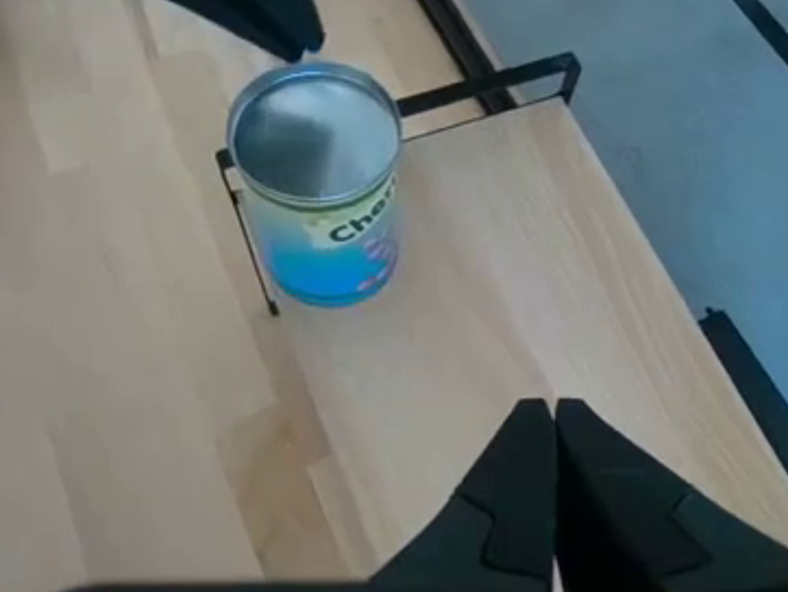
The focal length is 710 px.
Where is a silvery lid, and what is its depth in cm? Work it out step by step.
Position in the image: (314, 114)
Edges: (227, 134), (399, 134)
Apparent size = 399 - 227 = 172 px
True size ≈ 6.7 cm
Depth = focal length × true size / apparent size = 710 × 6.7 / 172 = 27.7 cm
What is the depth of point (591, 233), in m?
0.380
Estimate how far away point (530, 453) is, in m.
0.083
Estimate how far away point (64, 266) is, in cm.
49.8
